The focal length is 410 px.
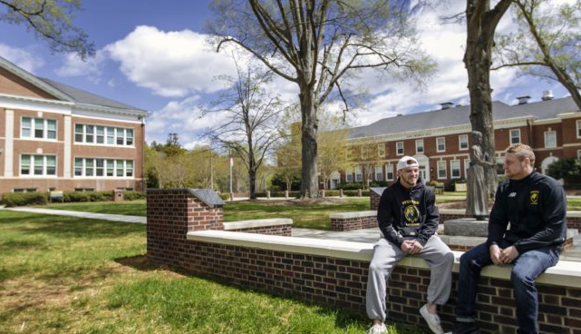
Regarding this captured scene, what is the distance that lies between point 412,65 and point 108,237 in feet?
55.4

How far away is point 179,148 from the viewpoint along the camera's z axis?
205 ft

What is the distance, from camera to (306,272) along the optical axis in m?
4.48

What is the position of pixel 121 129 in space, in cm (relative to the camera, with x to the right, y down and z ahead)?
(-1620, -360, 3881)

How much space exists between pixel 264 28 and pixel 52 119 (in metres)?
25.6

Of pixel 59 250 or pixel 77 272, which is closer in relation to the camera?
pixel 77 272

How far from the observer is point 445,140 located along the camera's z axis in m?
48.6

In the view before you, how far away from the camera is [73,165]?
35.7 m

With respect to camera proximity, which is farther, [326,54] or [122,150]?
[122,150]

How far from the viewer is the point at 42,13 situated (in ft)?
36.1

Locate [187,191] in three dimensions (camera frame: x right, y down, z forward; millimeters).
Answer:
(-1556, 362, 6113)

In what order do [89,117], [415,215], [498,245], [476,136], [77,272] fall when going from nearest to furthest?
[498,245] → [415,215] → [77,272] → [476,136] → [89,117]

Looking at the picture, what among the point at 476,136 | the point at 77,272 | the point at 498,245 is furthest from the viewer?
the point at 476,136

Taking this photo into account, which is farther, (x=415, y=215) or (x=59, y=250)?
(x=59, y=250)

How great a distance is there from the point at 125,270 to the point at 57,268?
1162mm

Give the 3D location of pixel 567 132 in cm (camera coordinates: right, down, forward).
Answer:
(2738, -345, 4000)

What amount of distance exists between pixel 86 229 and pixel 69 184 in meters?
27.3

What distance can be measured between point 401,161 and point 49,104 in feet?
124

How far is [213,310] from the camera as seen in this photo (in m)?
4.10

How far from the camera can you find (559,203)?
315 centimetres

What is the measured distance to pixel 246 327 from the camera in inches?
145

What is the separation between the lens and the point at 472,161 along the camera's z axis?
22.3ft

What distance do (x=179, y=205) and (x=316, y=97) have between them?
49.9 ft
